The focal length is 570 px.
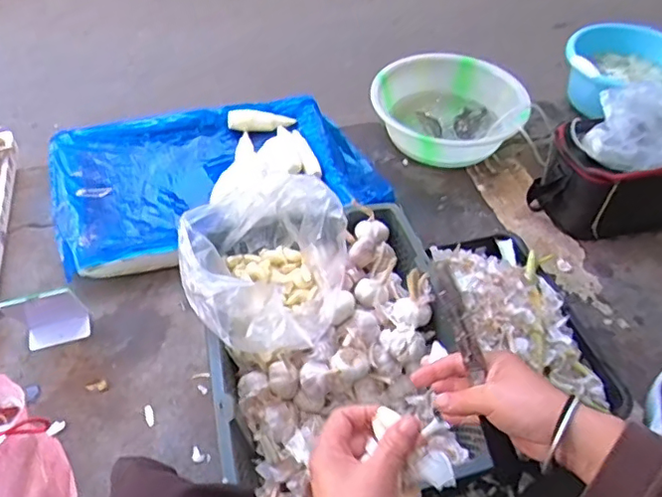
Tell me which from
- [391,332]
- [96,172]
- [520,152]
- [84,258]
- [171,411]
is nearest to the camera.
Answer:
[391,332]

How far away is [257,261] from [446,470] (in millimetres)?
542

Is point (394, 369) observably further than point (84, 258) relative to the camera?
No

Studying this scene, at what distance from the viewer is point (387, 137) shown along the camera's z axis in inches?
58.99

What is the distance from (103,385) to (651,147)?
3.804 ft

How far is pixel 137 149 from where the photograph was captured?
1.40 metres

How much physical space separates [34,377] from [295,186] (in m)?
0.61

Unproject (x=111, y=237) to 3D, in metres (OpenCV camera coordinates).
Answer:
(-0.460, -0.024, 1.204)

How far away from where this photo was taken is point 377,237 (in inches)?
37.39

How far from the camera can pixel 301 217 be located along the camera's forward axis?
2.810 feet

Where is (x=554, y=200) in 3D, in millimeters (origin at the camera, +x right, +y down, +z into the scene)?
(508, -110, 1308)

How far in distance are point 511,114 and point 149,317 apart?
3.341ft

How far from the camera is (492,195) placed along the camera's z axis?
1.40 m

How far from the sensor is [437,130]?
154.3 centimetres

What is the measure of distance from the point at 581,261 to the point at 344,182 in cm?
56.4

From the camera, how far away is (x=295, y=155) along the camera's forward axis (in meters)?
1.38

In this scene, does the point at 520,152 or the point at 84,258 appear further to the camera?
the point at 520,152

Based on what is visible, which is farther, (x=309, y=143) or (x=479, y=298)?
(x=309, y=143)

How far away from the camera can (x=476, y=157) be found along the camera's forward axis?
4.733 ft

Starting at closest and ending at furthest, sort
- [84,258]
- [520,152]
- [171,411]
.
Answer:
[171,411], [84,258], [520,152]

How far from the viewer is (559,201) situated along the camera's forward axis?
51.22 inches

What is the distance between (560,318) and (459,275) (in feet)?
0.65

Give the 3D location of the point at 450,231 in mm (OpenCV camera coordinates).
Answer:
(279, -40, 1336)
